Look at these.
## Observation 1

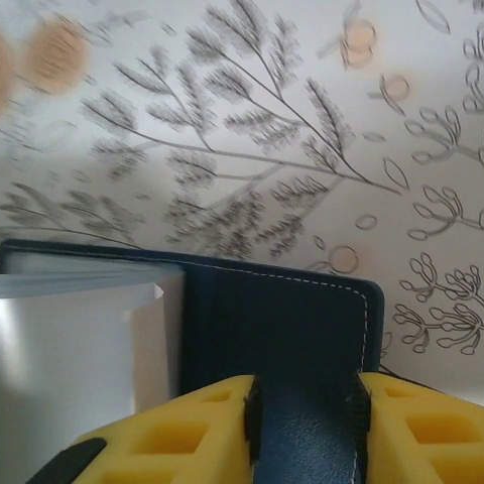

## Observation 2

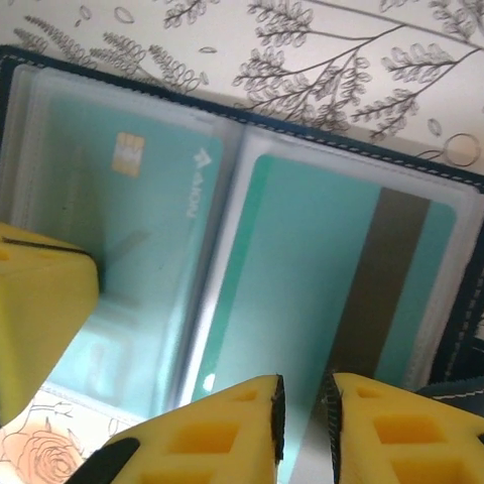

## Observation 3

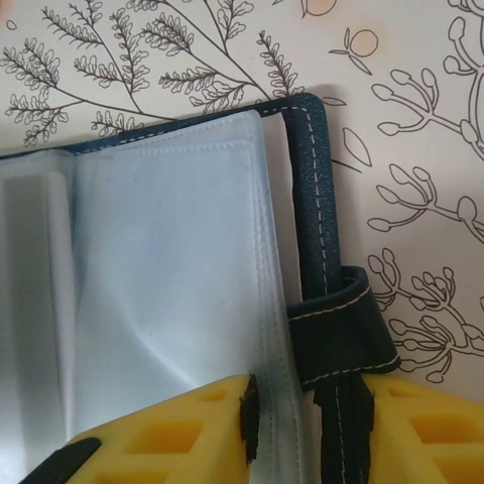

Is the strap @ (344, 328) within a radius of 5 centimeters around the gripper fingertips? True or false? True
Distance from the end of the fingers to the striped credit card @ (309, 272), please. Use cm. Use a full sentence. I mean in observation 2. From the end effector fingertips to the striped credit card @ (309, 272) it is 3.0 centimeters.
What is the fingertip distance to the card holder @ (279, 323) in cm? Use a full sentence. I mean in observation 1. The distance separating the card holder @ (279, 323) from the fingertips is 3.7 centimeters.
